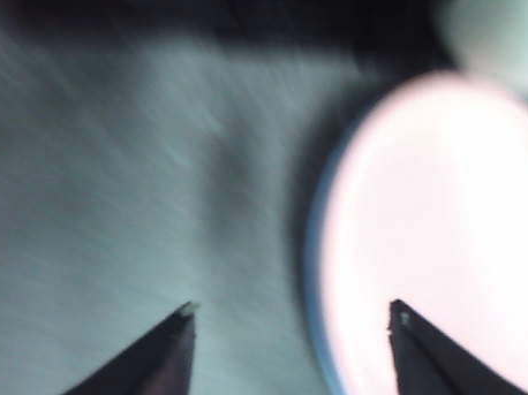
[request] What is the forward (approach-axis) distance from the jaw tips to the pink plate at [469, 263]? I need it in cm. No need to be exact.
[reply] Around 15 centimetres.
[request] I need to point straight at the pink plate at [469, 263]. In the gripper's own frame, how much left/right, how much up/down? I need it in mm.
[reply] 95 millimetres to the right; 65 millimetres down.
